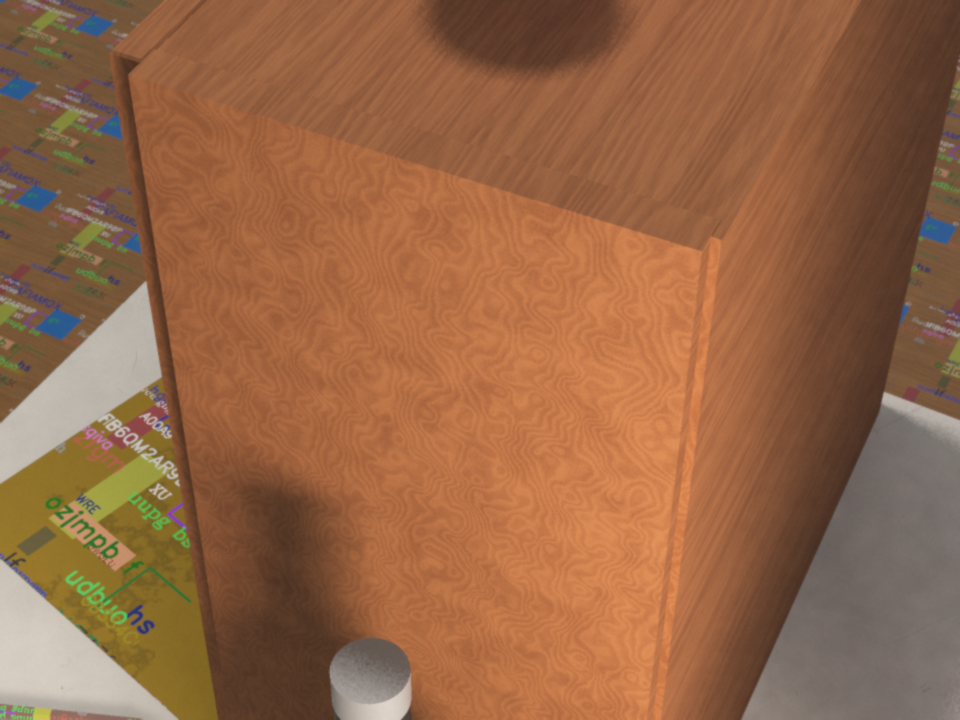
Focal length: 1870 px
What's the z-distance of pixel column 548, row 426 from the camera? No need to be exact.
Answer: Approx. 675 mm
the depth at pixel column 716, row 553? No need to be exact.
Answer: Approx. 777 mm
I want to know how far pixel column 716, row 553 is from pixel column 82, row 481. No need to be exact.
Answer: Approx. 513 mm
Please report the distance between the lens and pixel column 826, row 549. No need to be exact.
Answer: Approx. 1124 mm
